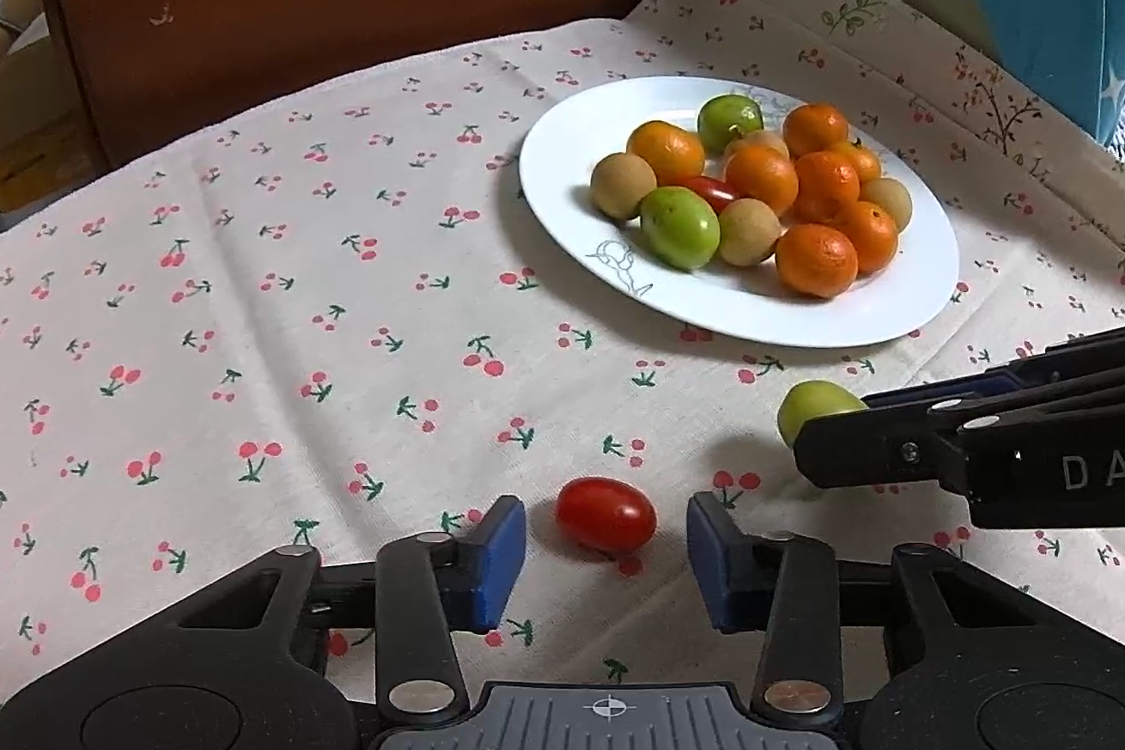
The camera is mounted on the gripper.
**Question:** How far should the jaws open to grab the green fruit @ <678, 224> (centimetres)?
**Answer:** 3.3 centimetres

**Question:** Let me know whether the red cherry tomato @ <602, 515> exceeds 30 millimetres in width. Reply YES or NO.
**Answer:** NO

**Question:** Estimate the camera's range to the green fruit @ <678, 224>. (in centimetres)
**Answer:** 22.9 centimetres

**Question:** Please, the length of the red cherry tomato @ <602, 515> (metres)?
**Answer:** 0.027 metres

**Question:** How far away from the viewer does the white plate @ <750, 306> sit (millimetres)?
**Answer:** 226 millimetres

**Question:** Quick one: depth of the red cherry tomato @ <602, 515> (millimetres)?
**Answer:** 163 millimetres

